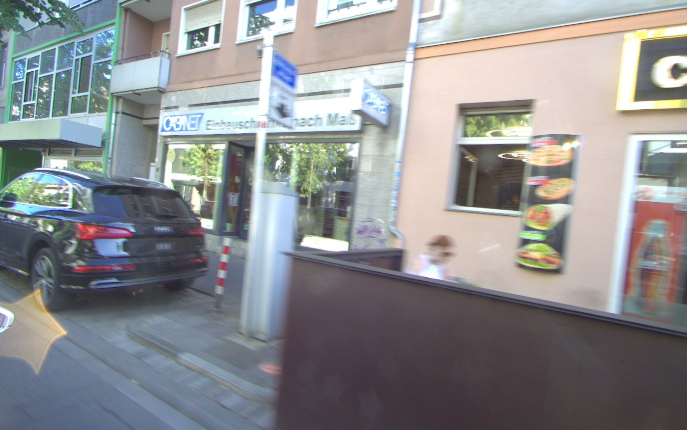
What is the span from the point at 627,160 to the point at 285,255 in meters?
4.76

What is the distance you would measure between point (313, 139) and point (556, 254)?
495 cm

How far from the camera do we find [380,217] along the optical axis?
6.68 metres

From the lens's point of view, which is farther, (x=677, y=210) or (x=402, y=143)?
(x=402, y=143)

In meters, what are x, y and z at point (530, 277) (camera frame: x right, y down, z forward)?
(2.84, 0.78, 5.42)

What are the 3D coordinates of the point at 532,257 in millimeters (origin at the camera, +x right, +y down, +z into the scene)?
(2806, 473, 5276)

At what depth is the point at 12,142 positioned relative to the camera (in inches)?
556

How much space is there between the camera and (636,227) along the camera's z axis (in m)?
4.82

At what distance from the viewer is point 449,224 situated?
19.9 feet

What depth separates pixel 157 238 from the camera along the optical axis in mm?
4395

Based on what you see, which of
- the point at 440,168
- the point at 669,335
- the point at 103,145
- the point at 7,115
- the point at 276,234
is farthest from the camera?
the point at 7,115

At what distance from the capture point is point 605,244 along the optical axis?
495cm

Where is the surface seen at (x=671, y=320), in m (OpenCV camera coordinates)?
(4.25, 1.19, 4.60)

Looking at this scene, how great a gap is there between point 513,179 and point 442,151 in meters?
5.61

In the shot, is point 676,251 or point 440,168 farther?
point 440,168

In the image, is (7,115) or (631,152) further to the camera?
(7,115)

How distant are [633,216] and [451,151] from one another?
270 centimetres

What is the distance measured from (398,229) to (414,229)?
11.7 inches

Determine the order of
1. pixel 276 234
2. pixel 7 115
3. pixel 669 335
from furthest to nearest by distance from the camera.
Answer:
pixel 7 115, pixel 669 335, pixel 276 234

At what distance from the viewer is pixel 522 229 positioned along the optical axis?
5.45m

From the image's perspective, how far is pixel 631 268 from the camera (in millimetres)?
4815

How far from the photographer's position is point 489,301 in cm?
568

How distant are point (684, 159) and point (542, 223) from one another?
5478mm
